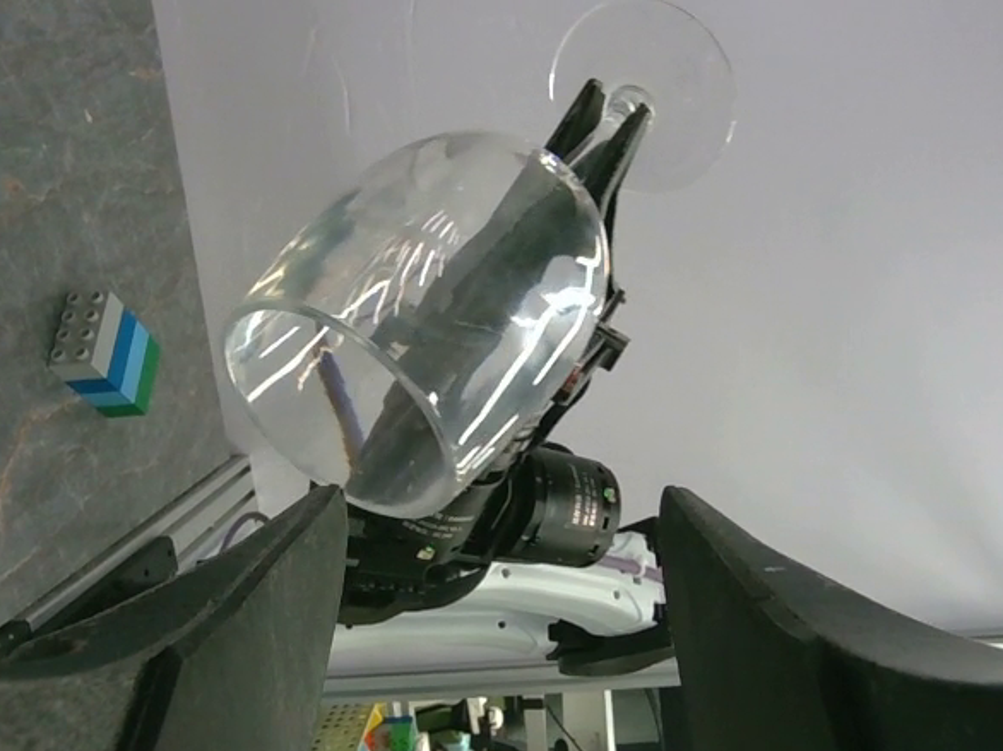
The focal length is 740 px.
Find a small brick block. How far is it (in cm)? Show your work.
Pixel: (103, 349)
Opposite edges: (93, 405), (119, 301)
Size in pixels = sqrt((119 - 93)^2 + (405 - 301)^2) = 107 px
Actual size ≈ 8.0 cm
Distance from the camera = focal length * actual size / size in pixels = 740 * 8.0 / 107 = 55.3 cm
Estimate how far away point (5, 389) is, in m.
0.466
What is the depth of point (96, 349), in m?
0.515
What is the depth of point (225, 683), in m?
0.084
